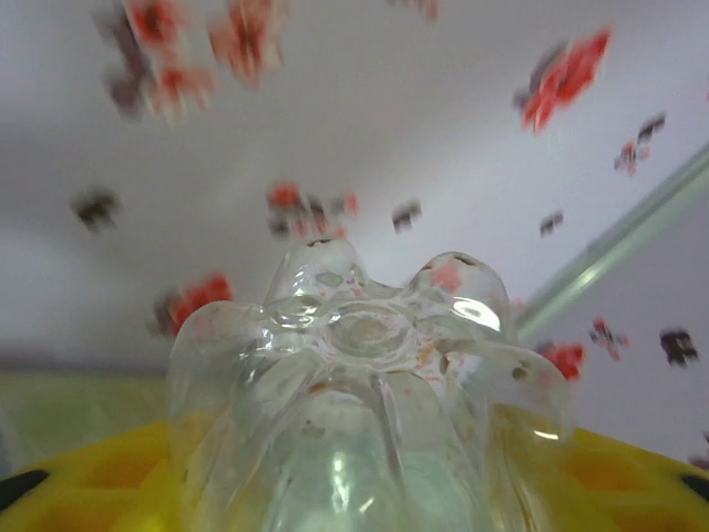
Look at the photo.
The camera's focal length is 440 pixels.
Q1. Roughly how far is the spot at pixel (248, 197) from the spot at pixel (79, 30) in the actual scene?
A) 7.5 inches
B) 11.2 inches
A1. A

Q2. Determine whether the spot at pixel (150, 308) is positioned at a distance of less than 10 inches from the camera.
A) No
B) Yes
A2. A

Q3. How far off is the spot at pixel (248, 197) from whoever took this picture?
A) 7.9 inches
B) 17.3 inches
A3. B

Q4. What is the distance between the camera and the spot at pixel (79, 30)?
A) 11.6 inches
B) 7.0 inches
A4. A

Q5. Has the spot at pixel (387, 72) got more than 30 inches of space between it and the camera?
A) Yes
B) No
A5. B

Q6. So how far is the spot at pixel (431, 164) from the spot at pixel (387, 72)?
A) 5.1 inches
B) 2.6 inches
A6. A

